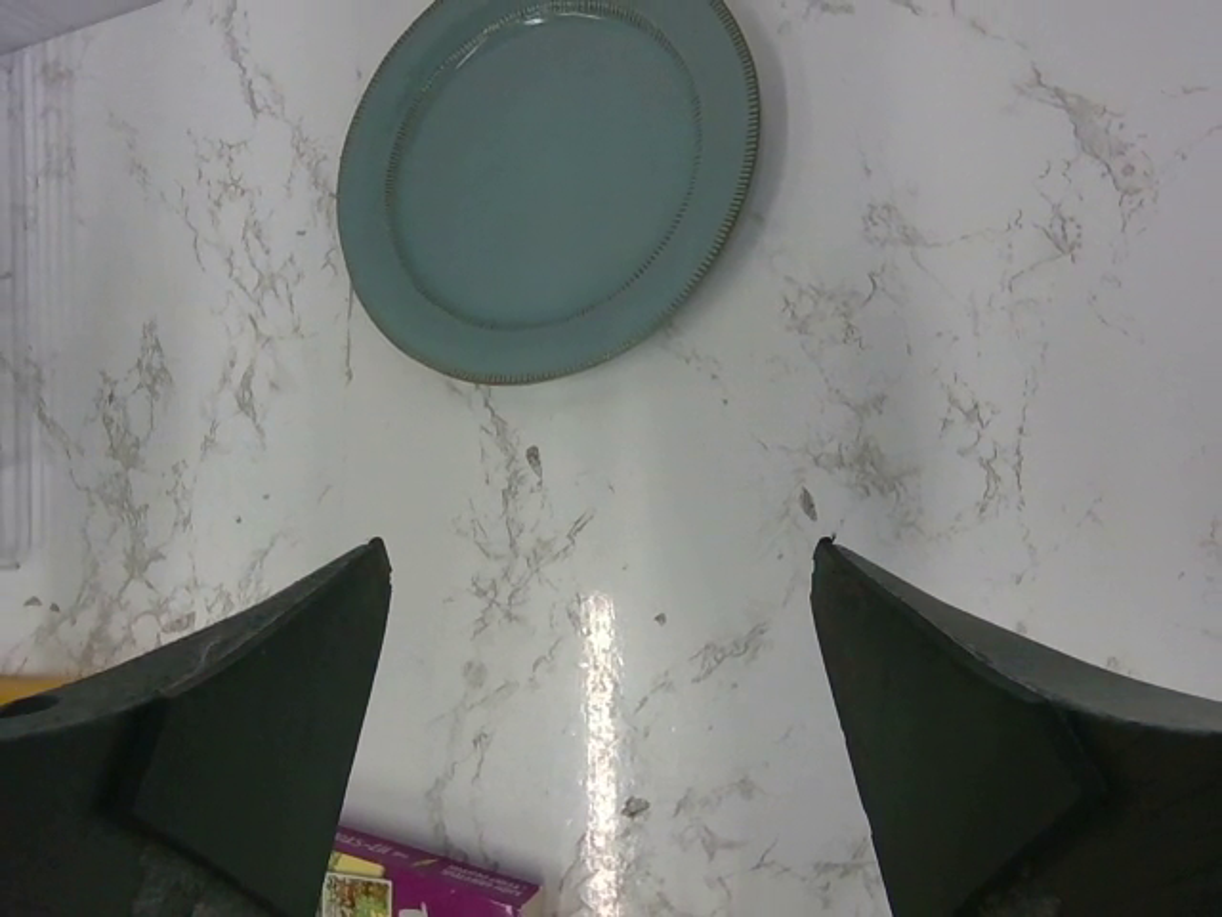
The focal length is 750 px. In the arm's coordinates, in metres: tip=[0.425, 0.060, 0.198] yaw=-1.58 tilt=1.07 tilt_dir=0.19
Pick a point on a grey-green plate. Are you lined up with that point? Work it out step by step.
Grey-green plate: at (548, 163)
Spot straight below the gripper: (747, 575)
Gap right in the picture ~ -0.086 m
Gap up in the picture ~ 0.198 m
Picture right, in the arm's axes = (cos(yaw), sin(yaw)) = (cos(-1.58), sin(-1.58)) = (-0.009, -1.000)
Picture up, in the arm's axes = (-sin(yaw), cos(yaw)) = (1.000, -0.009)
Move = gap right * picture right + gap up * picture up = -0.086 * (-0.009, -1.000) + 0.198 * (1.000, -0.009) = (0.199, 0.084) m
Target = tip + move = (0.425, 0.060) + (0.199, 0.084) = (0.624, 0.144) m
Length of the move = sqrt(0.199**2 + 0.084**2) = 0.216 m
Lined up (within 0.02 m)? 0.216 >= 0.02, so no
